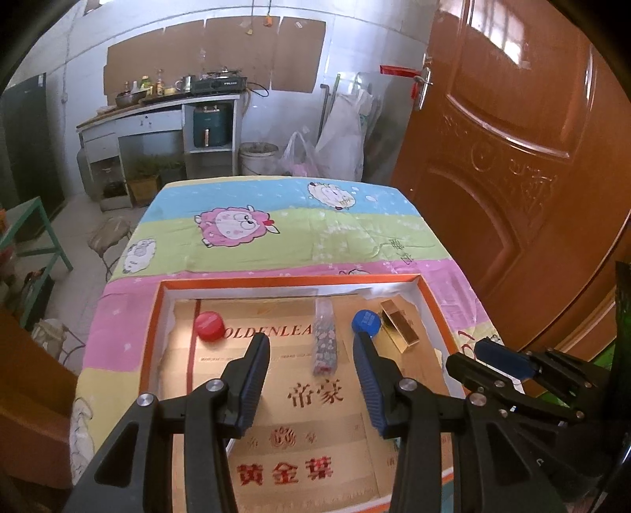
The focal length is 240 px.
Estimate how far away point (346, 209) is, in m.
0.422
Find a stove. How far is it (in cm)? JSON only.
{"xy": [218, 85], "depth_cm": 95.2}
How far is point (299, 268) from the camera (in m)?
0.302
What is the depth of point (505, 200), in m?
0.442
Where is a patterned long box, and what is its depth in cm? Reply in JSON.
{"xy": [325, 341], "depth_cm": 21.0}
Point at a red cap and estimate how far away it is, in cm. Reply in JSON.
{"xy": [208, 326], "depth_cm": 21.2}
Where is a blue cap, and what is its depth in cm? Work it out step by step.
Location: (366, 322)
Opposite edges: (353, 318), (380, 327)
Size in pixels = √((380 - 353)² + (327 - 318)²) = 28 px
True size ≈ 3.0 cm
Depth = focal length × true size / size in pixels = 240 × 3.0 / 28 = 25.7 cm
